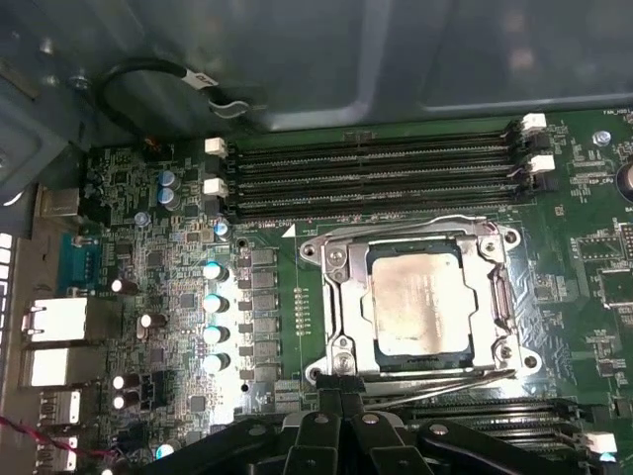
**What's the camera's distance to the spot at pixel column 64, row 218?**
0.174 meters

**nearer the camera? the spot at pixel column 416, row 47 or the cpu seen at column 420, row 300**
The spot at pixel column 416, row 47

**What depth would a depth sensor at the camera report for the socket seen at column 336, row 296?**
0.179 meters

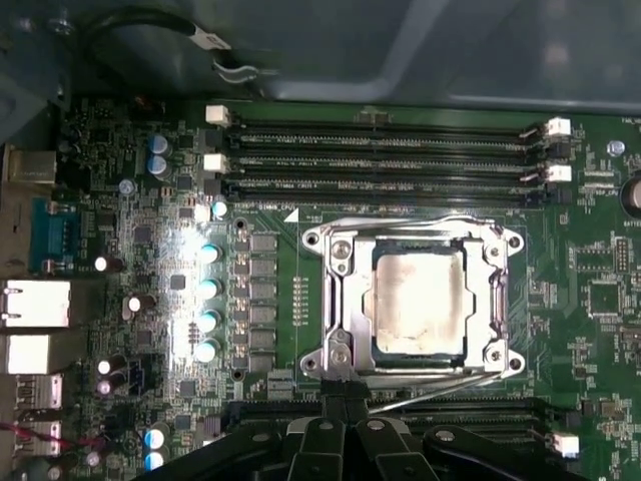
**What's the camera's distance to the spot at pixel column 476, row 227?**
0.182 meters

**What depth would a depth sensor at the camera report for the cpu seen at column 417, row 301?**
0.175 meters

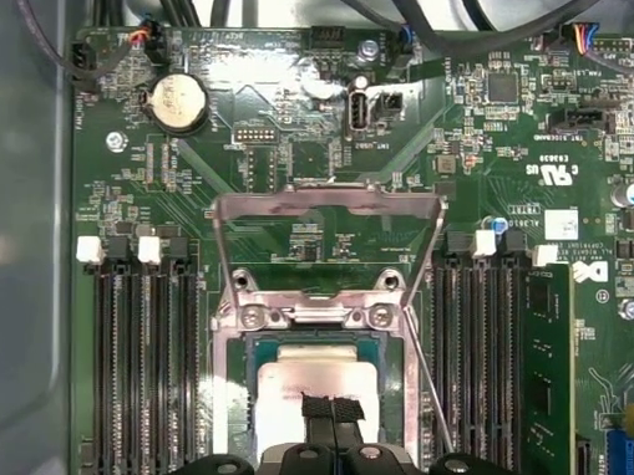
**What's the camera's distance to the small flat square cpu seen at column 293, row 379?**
0.178 meters

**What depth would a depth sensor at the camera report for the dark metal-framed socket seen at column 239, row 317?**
0.181 meters

